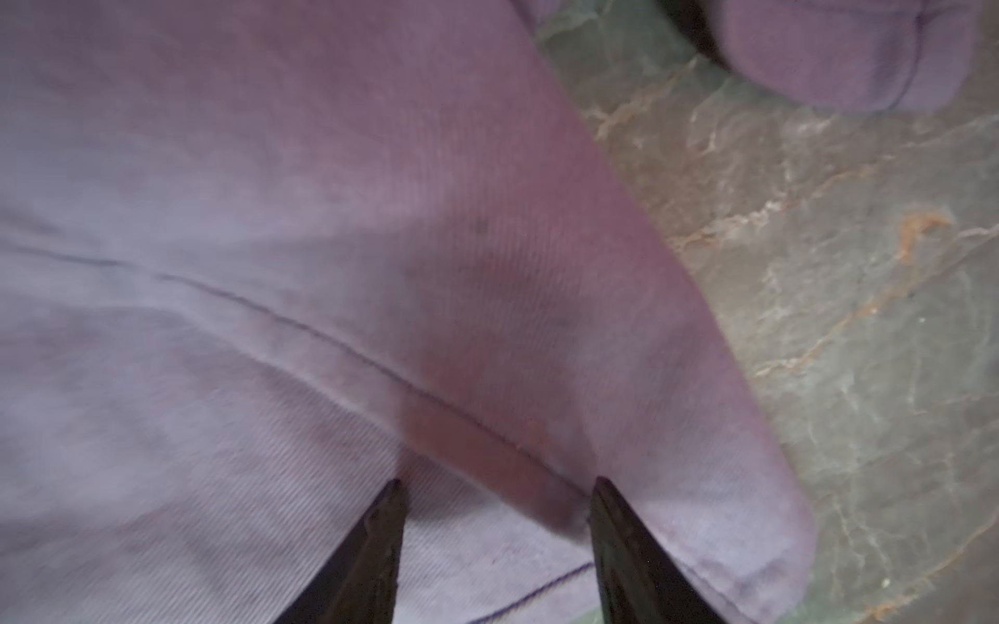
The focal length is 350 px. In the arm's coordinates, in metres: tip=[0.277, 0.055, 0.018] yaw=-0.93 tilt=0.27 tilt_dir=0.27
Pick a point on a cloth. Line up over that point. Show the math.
Cloth: pixel (341, 276)
Where the gripper would land: (488, 493)
Error right in the picture ≈ -0.034 m
Error up in the picture ≈ 0.058 m
Picture right, in the arm's axes = (cos(yaw), sin(yaw)) = (cos(-0.93), sin(-0.93)) = (0.598, -0.802)
Picture up, in the arm's axes = (-sin(yaw), cos(yaw)) = (0.802, 0.598)
Move = error right · picture right + error up · picture up = -0.034 · (0.598, -0.802) + 0.058 · (0.802, 0.598) = (0.026, 0.062) m
New position = tip + move = (0.277, 0.055) + (0.026, 0.062) = (0.303, 0.117) m
Length of the move = √(0.026² + 0.062²) = 0.067 m
Lined up already (within 0.02 m)? 0.067 ≥ 0.02, so no
